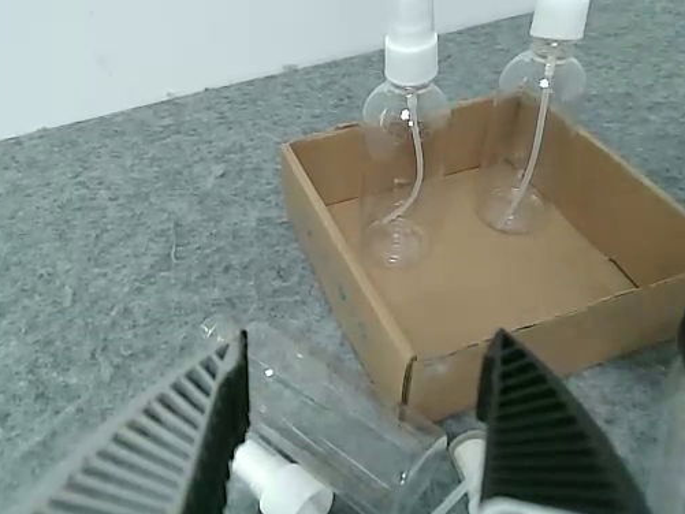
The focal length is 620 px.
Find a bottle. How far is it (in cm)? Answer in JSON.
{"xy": [543, 77], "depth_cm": 29.3}
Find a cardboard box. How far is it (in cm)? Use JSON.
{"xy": [595, 287], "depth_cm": 28.5}
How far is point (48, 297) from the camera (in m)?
0.297
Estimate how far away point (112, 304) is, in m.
0.290
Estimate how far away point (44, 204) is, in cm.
34.7
